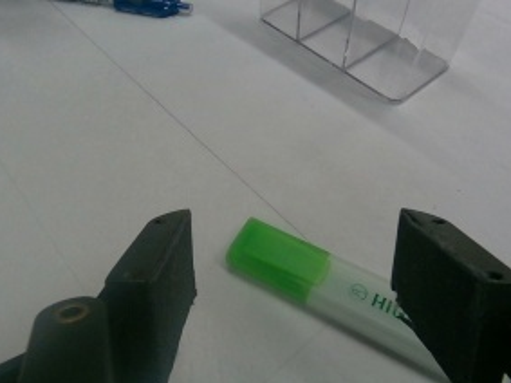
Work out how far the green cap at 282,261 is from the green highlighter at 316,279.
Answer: 16 mm
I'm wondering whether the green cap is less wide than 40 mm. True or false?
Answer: true
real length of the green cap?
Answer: 39 mm
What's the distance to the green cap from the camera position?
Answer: 164 mm
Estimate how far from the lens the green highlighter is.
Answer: 159 mm
